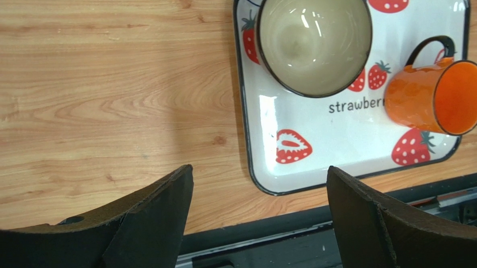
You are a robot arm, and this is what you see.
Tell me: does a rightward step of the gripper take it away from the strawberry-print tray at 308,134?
no
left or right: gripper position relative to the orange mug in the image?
left
